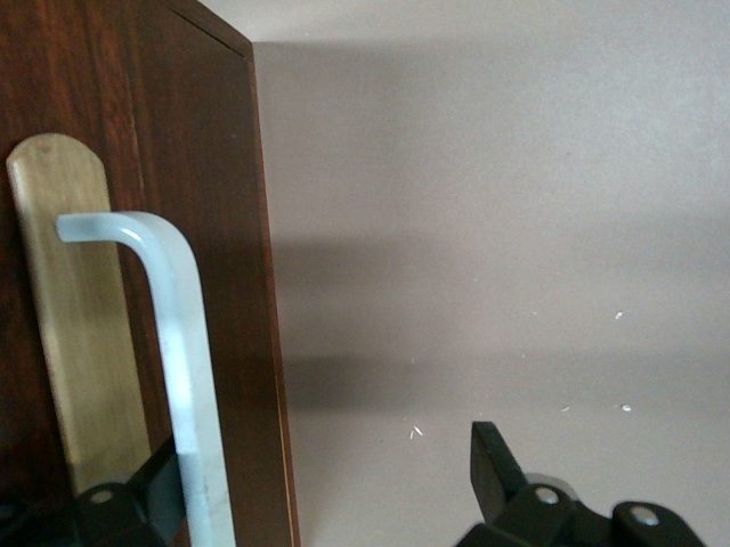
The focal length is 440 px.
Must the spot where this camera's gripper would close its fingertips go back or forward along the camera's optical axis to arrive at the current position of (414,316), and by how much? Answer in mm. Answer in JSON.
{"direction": "forward", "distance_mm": 98}

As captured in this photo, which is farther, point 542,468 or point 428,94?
point 542,468

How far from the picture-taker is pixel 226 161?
22.3 centimetres

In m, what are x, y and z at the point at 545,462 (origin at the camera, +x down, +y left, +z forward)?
(0.111, -0.107, 0.264)

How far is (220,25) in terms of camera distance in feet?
0.720

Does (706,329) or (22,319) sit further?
(706,329)

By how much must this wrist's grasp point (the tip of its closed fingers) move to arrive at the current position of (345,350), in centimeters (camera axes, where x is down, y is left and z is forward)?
(-1.7, 0.4, 11.1)

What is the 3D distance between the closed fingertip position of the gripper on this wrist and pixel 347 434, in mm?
128

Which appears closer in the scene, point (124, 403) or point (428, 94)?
point (124, 403)

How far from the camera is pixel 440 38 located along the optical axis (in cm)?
23.2

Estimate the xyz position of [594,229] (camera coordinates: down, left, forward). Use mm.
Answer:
(-26, -121, 235)

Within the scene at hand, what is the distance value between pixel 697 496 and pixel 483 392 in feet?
0.436

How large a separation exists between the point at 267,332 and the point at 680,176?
23.9 cm

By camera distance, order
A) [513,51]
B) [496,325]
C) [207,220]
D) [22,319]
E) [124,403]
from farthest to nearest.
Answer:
[496,325] > [513,51] > [207,220] > [124,403] > [22,319]

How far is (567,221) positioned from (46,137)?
228 millimetres

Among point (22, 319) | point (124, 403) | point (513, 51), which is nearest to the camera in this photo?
point (22, 319)

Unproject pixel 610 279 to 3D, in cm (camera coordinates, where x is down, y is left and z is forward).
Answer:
(0.1, -13.1, 23.8)

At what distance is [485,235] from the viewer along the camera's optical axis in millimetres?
246

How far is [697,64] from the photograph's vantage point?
0.213m

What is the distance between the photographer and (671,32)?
0.697ft

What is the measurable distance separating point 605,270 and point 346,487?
0.210m

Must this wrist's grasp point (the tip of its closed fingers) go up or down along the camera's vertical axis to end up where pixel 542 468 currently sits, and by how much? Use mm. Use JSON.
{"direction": "down", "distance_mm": 53}

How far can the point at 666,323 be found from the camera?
23.7 centimetres

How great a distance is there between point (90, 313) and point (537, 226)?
0.689ft

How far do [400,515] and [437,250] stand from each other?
17.7 centimetres

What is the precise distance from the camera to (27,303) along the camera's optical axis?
11.8 centimetres

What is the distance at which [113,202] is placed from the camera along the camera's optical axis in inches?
5.85
